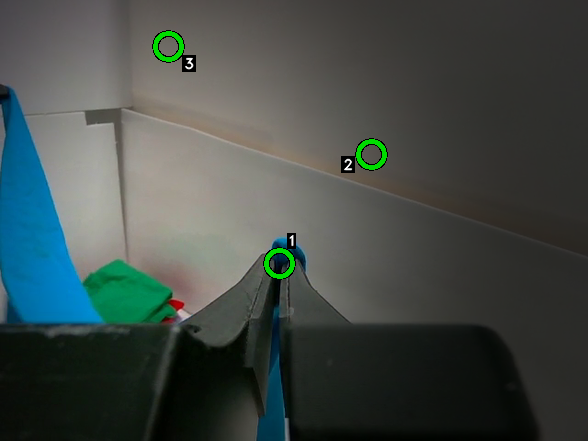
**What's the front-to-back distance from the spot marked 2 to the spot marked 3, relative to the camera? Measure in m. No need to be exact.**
Relative to the spot marked 2, the spot marked 3 is further back by 0.16 meters.

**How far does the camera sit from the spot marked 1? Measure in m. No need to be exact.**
The estimated depth of the spot marked 1 from the camera is 0.14 meters.

